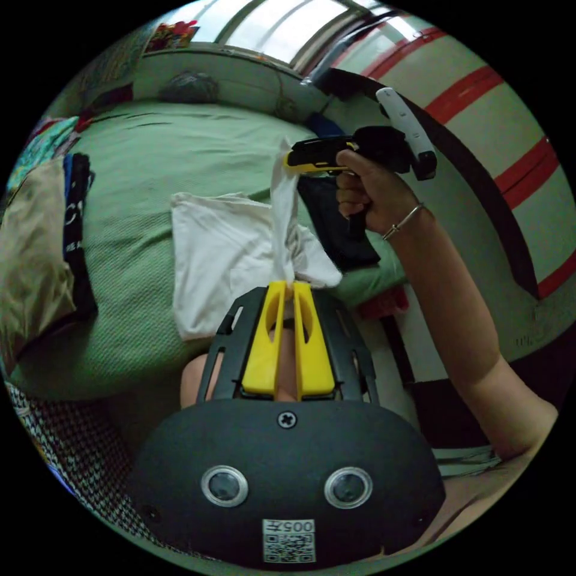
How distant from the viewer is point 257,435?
0.139 ft

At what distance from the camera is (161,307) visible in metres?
0.278

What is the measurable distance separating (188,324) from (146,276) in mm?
142

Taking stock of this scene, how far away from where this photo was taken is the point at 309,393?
0.063 meters

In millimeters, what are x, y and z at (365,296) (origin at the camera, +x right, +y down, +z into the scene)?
(308, 14, 655)

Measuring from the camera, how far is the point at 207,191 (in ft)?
1.332

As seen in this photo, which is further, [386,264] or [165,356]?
[386,264]

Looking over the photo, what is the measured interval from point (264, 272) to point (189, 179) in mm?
383

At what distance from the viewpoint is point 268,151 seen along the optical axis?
2.116 ft

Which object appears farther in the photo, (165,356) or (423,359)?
(423,359)

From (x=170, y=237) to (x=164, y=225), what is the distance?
3.7 centimetres

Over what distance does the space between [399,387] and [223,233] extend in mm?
2050

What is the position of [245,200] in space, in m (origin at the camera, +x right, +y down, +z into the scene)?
(-0.132, -0.267, 0.435)

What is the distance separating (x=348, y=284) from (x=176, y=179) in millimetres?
658

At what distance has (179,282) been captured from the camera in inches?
11.79

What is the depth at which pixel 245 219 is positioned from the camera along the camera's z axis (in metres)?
0.436

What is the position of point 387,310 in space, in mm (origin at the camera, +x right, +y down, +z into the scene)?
(747, 137, 1177)

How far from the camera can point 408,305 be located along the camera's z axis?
122.4 cm

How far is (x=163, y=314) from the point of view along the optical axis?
10.90 inches

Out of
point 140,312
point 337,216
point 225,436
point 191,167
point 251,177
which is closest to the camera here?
point 225,436

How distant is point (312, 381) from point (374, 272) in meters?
0.728

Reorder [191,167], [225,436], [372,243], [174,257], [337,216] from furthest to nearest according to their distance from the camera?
1. [372,243]
2. [337,216]
3. [191,167]
4. [174,257]
5. [225,436]

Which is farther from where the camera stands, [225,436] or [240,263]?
[240,263]
